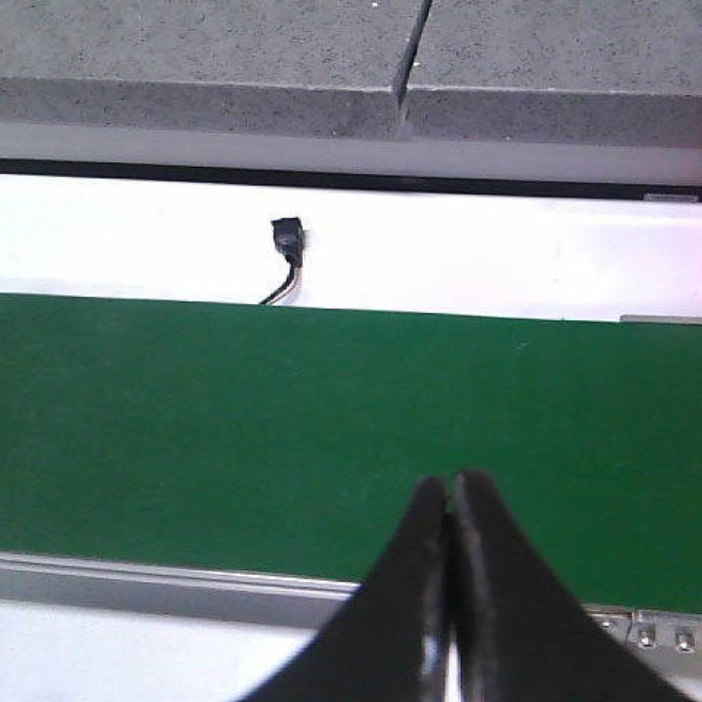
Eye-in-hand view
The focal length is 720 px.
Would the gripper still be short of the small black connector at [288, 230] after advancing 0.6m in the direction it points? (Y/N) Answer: N
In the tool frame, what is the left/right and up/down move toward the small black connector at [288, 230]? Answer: Left by 0.121m, down by 0.041m
